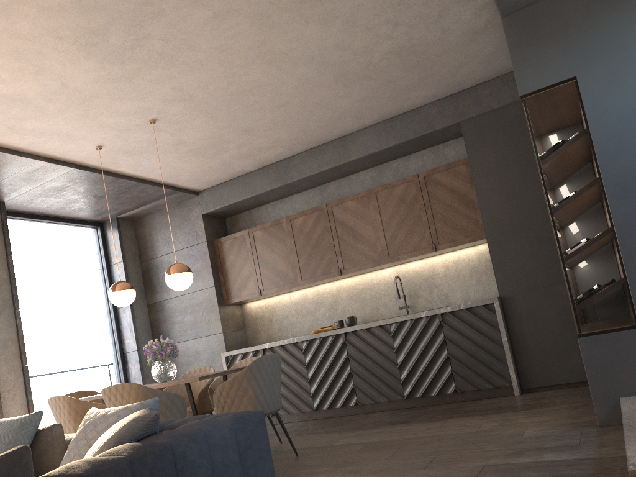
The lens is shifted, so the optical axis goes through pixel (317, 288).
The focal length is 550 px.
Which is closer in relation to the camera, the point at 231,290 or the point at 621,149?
the point at 621,149

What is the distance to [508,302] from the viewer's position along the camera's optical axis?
5.30 meters

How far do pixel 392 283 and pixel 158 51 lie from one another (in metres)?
3.60

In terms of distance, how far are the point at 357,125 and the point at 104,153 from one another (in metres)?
2.61

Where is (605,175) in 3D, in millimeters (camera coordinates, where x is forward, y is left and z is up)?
(3412, -1787, 705)

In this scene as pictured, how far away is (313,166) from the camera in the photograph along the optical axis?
6.32 m

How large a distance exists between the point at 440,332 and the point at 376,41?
111 inches

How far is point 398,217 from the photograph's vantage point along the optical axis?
599 cm

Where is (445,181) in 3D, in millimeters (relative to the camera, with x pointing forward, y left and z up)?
(5747, -1337, 1129)

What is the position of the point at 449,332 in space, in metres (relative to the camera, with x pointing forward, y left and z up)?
(5.51, -1.33, -0.44)

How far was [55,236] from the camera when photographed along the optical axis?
6.81 m

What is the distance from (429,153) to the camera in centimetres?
618

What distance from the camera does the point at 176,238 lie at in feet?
23.9

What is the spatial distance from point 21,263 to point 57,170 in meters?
1.52

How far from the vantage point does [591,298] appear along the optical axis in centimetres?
345

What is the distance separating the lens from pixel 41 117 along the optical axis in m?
4.43

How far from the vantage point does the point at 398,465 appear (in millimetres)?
3448

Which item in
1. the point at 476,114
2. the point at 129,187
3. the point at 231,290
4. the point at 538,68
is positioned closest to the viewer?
the point at 538,68

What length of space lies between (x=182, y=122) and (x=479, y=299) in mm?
3520

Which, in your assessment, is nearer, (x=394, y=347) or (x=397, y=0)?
(x=397, y=0)

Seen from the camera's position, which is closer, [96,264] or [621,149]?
[621,149]

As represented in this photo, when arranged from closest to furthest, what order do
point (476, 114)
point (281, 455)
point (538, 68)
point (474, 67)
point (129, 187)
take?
1. point (538, 68)
2. point (281, 455)
3. point (474, 67)
4. point (476, 114)
5. point (129, 187)

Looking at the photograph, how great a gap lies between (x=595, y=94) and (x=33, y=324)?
600cm
